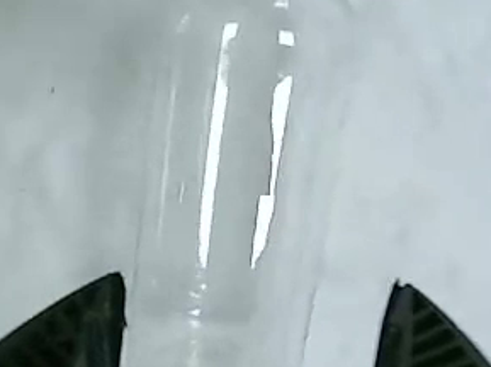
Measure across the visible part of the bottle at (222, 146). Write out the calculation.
Actual size: about 4.5 cm
Endpoints: (150, 137), (333, 160)
Apparent size = sqrt((333 - 150)^2 + (160 - 137)^2) = 184 px
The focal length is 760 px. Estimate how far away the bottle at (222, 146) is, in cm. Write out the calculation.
Depth = focal length * actual size / apparent size = 760 * 4.5 / 184 = 18.6 cm
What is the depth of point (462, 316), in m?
0.201
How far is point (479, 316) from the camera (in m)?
0.201
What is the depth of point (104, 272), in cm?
19.7
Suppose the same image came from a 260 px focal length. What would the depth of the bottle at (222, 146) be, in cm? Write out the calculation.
Depth = focal length * actual size / apparent size = 260 * 4.5 / 184 = 6.4 cm
